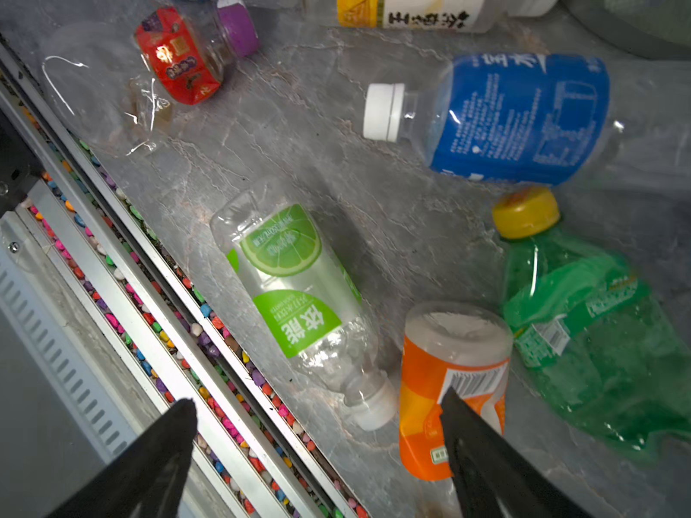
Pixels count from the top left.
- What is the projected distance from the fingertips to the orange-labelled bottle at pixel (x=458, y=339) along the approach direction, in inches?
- About 2.3 inches along the axis.
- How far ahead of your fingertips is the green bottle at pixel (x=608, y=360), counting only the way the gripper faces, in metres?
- Around 0.056 metres forward.
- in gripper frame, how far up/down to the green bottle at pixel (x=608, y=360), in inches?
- The gripper should go 1.5 inches down.
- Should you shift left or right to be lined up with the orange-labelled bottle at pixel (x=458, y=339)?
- Right, I think.
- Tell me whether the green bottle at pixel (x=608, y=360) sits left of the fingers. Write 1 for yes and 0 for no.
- 0
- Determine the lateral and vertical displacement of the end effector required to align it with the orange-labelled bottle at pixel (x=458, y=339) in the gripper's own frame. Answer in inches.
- Shift 3.1 inches right and 0.9 inches down.
